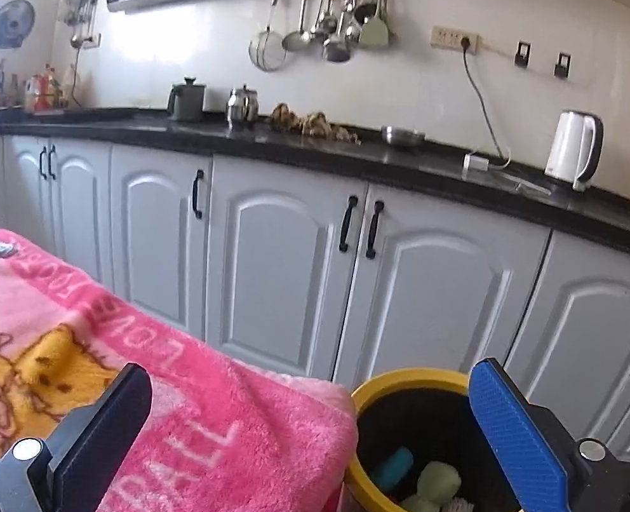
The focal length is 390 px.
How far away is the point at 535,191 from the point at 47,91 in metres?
2.171

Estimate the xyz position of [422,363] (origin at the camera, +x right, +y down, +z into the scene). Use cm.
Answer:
(25.4, 25.0, 87.3)

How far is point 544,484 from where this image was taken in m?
0.064

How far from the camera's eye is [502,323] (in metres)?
0.773

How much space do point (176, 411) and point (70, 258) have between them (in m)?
1.271

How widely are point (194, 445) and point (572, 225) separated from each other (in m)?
0.735

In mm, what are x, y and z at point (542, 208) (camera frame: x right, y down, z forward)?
(440, -94, 662)

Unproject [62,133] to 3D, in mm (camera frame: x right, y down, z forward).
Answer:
(-876, -434, 1110)

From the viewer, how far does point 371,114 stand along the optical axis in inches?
50.71

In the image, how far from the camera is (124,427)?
85mm

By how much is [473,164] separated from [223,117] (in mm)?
963

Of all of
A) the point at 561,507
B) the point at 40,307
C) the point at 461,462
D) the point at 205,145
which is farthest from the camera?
the point at 205,145

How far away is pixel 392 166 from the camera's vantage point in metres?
0.758

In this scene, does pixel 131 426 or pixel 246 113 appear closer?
pixel 131 426

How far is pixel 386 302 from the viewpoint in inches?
34.02

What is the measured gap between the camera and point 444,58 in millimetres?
1141

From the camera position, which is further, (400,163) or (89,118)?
(89,118)

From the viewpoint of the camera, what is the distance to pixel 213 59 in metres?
1.436

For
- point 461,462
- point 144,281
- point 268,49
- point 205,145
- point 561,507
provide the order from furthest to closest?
point 268,49 → point 144,281 → point 205,145 → point 461,462 → point 561,507

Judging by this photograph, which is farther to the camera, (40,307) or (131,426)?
(40,307)

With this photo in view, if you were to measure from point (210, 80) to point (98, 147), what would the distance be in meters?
0.610

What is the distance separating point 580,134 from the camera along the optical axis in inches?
34.77

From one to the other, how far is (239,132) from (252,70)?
0.548m
